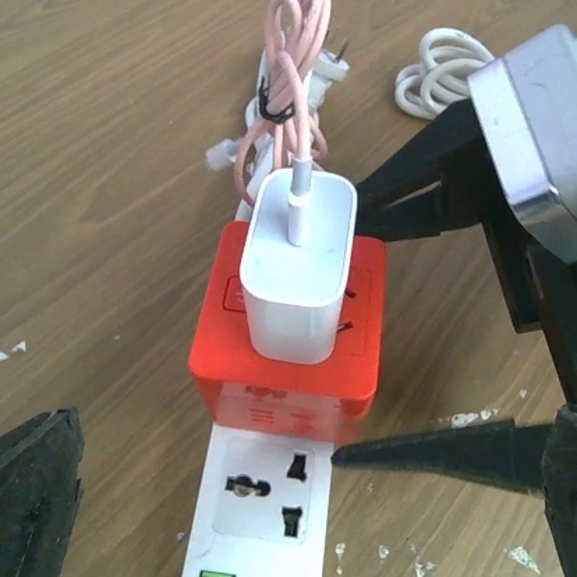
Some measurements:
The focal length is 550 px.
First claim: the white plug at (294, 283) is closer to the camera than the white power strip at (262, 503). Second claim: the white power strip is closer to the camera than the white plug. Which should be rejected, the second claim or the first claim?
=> the second claim
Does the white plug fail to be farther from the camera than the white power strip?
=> yes
